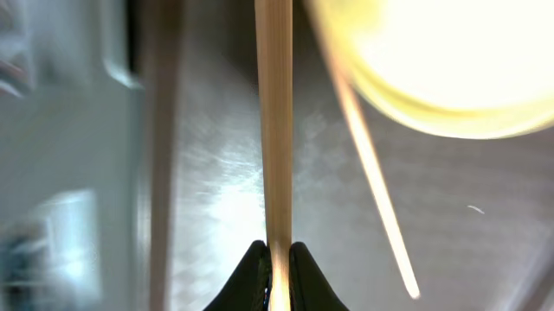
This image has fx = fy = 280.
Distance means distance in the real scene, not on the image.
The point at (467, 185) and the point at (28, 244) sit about 277 millimetres from each other.
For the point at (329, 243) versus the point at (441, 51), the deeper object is the point at (329, 243).
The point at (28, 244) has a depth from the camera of 166 millimetres.
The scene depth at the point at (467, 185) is 185 millimetres.
